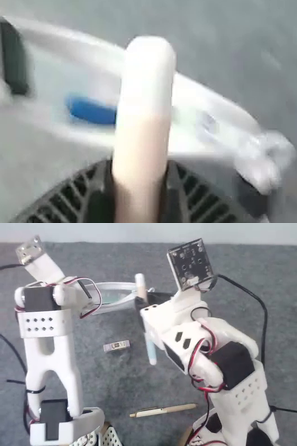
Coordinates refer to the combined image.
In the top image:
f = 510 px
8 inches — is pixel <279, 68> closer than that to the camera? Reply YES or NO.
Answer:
NO.
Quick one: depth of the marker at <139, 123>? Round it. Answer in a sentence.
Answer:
From the viewpoint of this photo, the marker at <139, 123> is 5 inches away.
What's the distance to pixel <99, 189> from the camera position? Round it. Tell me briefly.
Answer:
The scene depth at pixel <99, 189> is 5 inches.
